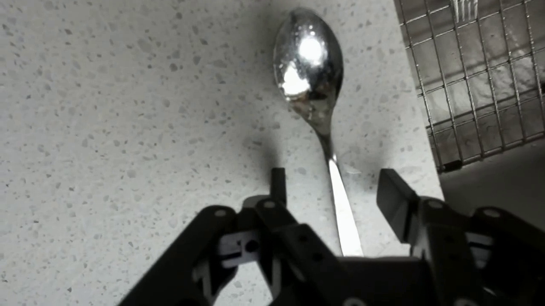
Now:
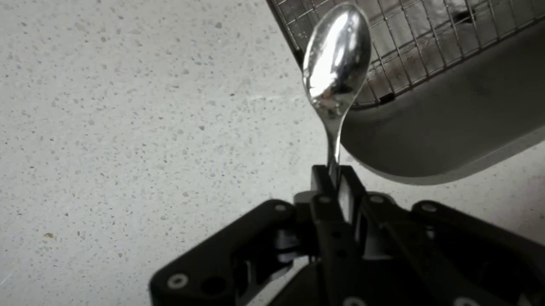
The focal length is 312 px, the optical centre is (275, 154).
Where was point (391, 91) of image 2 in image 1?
[459, 158]
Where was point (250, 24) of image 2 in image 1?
[378, 76]
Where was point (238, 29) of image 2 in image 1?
[360, 79]
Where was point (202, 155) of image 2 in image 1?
hidden
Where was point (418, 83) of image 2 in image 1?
[490, 154]
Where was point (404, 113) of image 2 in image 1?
[476, 187]
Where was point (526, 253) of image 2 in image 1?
on the gripper
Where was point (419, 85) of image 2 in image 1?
[491, 156]
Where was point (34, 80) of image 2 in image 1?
[63, 106]
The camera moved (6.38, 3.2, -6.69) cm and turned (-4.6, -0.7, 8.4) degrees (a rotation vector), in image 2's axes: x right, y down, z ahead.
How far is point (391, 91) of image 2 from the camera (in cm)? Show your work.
Match in image 1: (459, 158)
Lens distortion: small
Corrected for the turn = (459, 158) rotated by (4.6, 0.7, -8.4) degrees = (462, 105)
Parallax in x = 462 - 391 = 71 px
Pixels from centre = 462 - 275 = 187 px
Depth = (focal length · move right - pixels from centre · move ahead) / parallax = (312 · 6.38 - 187 · (-6.69)) / 71 = (1990.56 - (-1251.03)) / 71 = 3241.59 / 71 = 45.7 cm
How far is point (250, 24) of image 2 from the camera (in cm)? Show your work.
Match in image 1: (378, 76)
Lens distortion: small
Corrected for the turn = (378, 76) rotated by (4.6, 0.7, -8.4) degrees = (370, 33)
Parallax in x = 370 - 250 = 120 px
Pixels from centre = 370 - 275 = 95 px
Depth = (focal length · move right - pixels from centre · move ahead) / parallax = (312 · 6.38 - 95 · (-6.69)) / 120 = (1990.56 - (-635.55)) / 120 = 2626.11 / 120 = 21.9 cm
